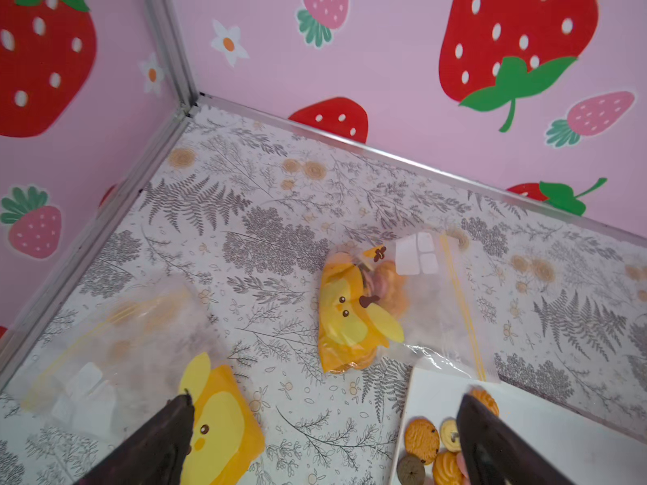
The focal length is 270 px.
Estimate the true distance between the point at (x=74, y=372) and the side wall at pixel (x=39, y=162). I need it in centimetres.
26.1 cm.

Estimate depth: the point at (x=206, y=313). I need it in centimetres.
33.9 cm.

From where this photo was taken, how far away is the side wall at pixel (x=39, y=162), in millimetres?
364 mm.

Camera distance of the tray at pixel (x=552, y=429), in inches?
12.6 in.

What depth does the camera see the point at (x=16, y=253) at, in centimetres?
34.7 cm.

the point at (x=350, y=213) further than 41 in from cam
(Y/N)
N.

